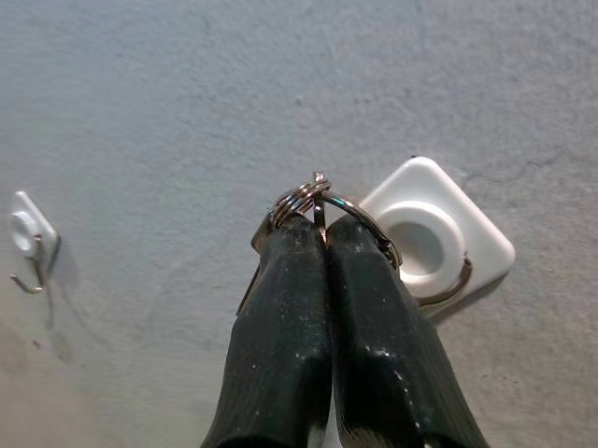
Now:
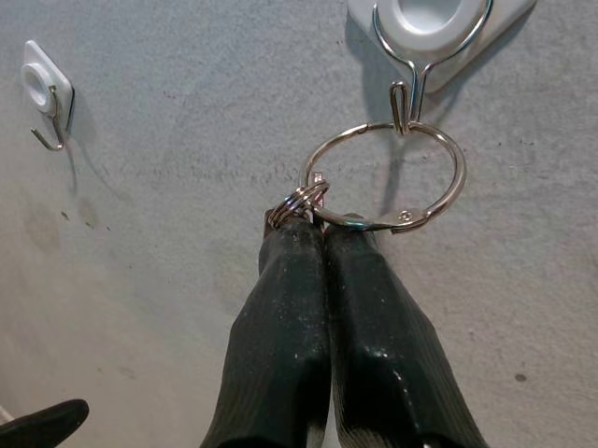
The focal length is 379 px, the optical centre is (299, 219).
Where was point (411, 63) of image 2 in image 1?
hidden
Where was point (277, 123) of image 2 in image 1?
hidden
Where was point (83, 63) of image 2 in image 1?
[71, 219]
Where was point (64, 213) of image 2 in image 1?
[35, 342]
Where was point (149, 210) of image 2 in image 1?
[129, 359]
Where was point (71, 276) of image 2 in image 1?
[36, 404]
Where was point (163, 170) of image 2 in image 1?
[147, 326]
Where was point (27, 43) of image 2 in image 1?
[17, 193]
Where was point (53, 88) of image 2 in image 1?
[39, 236]
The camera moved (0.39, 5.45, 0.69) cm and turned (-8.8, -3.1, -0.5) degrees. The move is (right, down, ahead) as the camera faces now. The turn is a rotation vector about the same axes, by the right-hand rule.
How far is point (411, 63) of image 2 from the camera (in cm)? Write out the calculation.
Same point in image 1: hidden, so can't triangulate
Depth by eye ≈ 11.5 cm
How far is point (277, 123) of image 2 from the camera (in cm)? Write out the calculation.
Same point in image 1: hidden, so can't triangulate
Depth by eye ≈ 15.8 cm
